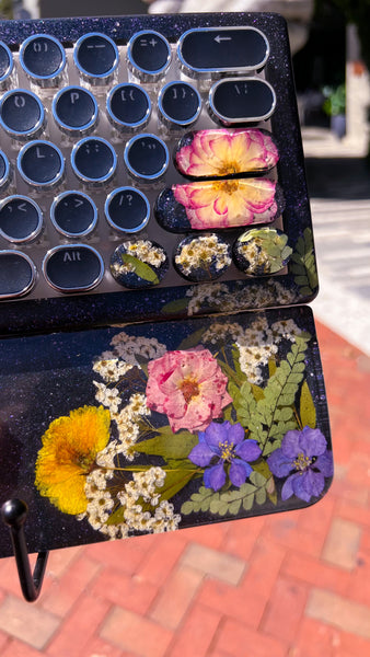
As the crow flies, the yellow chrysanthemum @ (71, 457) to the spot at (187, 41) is 16 centimetres.
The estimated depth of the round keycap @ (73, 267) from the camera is 29 centimetres.
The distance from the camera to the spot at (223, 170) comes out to 30 centimetres.
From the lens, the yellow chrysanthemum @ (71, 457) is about 30 centimetres away.
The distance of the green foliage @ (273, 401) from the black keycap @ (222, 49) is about 13 centimetres.
